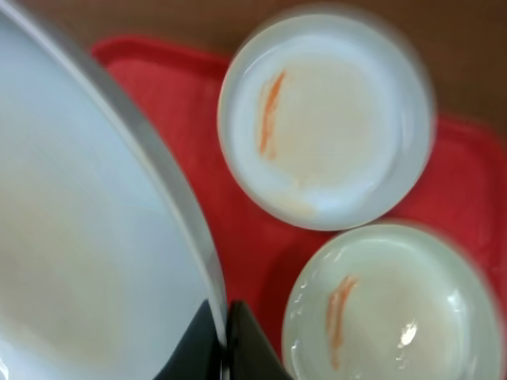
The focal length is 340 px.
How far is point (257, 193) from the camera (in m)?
0.28
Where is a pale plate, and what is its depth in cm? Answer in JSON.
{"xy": [420, 317], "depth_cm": 28.9}
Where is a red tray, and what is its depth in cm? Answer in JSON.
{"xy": [461, 201], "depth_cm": 31.6}
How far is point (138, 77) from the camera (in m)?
0.31
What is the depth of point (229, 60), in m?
0.31
